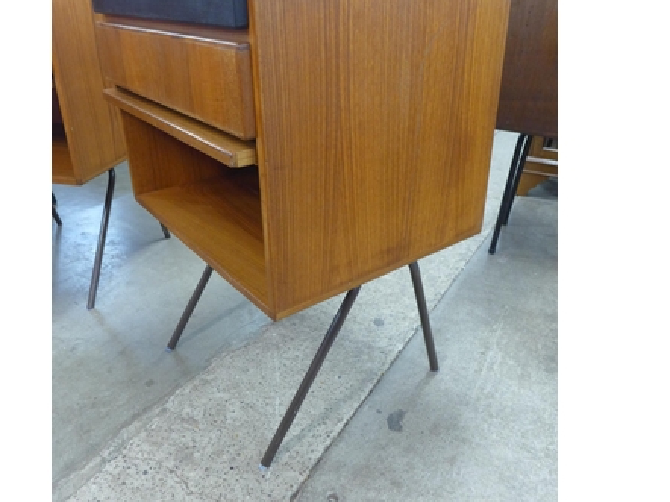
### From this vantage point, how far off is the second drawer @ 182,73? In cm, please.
99.1

